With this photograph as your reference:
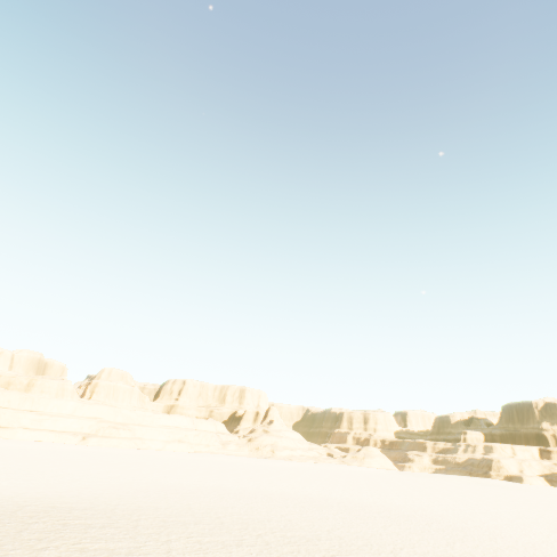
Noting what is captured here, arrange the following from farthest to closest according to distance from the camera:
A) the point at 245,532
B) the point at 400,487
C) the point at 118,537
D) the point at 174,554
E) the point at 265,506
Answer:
1. the point at 400,487
2. the point at 265,506
3. the point at 245,532
4. the point at 118,537
5. the point at 174,554

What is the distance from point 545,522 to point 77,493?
3093 cm

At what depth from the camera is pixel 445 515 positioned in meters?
24.3

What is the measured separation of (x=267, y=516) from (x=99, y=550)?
9720 millimetres

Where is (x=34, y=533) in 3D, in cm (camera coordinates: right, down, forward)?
(-791, 846, 1296)

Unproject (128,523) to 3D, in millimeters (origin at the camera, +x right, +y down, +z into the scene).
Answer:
(-5849, 9834, 15340)

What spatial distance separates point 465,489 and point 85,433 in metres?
69.8

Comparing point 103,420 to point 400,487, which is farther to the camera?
point 103,420

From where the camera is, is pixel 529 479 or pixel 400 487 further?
pixel 529 479

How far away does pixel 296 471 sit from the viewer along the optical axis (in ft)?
185

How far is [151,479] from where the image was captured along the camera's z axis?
100ft

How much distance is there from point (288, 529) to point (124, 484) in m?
15.3

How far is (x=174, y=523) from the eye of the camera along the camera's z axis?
15.9 meters

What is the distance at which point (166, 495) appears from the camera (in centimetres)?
2303

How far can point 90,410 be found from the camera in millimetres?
82012

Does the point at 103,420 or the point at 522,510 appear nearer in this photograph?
the point at 522,510

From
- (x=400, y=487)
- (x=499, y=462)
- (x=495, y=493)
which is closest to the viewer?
(x=400, y=487)

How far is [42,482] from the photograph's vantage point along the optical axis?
24583 mm

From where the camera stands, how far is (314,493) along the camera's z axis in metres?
30.5

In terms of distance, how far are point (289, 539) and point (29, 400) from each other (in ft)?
267

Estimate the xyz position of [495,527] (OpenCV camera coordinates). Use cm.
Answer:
(1312, 1497, 2088)

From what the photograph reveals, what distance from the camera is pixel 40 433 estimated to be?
238 feet

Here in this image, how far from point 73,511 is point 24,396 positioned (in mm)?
74329
